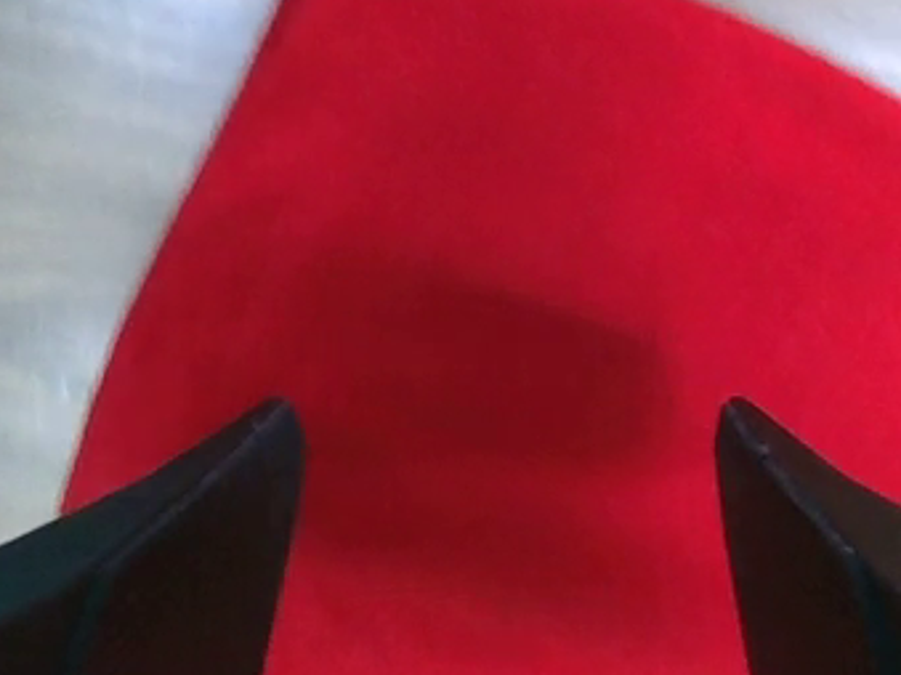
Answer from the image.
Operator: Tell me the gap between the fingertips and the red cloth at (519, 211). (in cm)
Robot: About 3 centimeters
